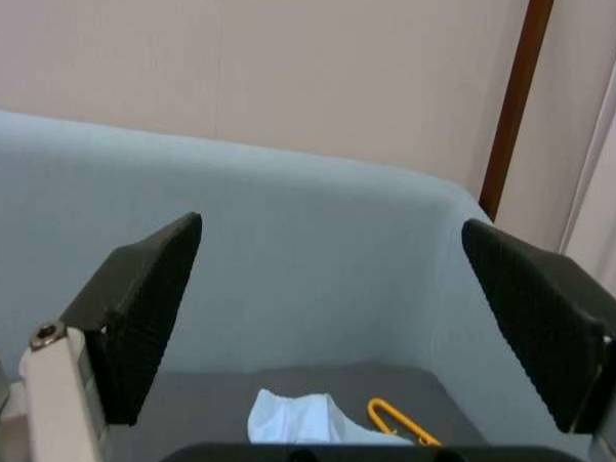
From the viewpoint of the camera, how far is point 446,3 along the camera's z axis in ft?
2.772

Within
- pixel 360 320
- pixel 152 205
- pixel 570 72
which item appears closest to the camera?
pixel 152 205

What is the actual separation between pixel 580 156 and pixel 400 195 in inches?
30.90

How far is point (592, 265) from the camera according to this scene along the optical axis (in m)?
1.030

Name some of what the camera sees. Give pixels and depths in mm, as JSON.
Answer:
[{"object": "garment", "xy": [301, 419], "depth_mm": 554}]

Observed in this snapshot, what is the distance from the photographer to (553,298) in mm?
87

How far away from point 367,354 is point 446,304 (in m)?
0.221

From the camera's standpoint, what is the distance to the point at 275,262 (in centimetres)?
73.6

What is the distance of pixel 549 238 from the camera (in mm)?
1194

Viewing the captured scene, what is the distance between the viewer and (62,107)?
673 millimetres

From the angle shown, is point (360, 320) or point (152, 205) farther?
point (360, 320)

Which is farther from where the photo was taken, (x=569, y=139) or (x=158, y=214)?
(x=569, y=139)

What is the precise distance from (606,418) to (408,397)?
739 mm

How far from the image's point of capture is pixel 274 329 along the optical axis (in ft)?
2.498

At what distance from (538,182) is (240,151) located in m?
0.997

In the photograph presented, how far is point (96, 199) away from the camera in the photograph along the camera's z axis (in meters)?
0.617

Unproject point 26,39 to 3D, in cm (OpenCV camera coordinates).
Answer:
(-54.4, -27.8, 63.1)

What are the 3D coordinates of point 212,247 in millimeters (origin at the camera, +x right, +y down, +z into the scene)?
(-198, 26, 691)
